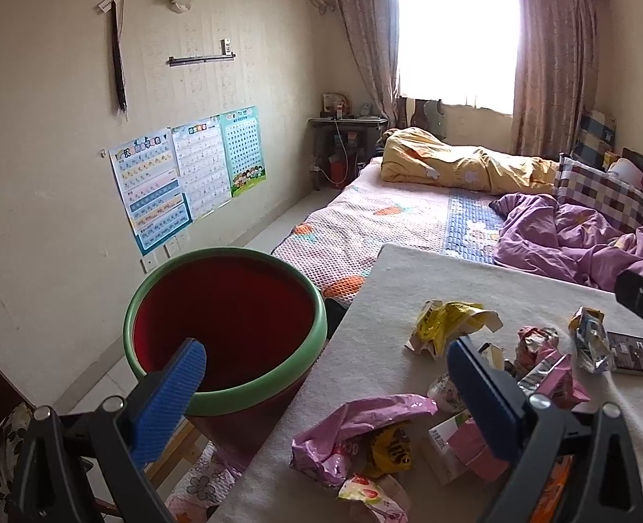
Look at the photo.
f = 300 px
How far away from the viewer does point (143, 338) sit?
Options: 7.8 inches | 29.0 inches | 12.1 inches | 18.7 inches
12.1 inches
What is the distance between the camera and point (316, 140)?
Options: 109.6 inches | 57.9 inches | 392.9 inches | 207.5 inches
109.6 inches
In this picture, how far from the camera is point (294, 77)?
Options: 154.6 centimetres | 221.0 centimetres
221.0 centimetres
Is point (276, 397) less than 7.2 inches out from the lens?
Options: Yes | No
No
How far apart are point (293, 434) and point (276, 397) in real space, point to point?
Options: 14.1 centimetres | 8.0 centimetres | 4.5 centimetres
4.5 centimetres
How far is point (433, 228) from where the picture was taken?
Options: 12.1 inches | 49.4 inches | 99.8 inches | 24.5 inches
49.4 inches
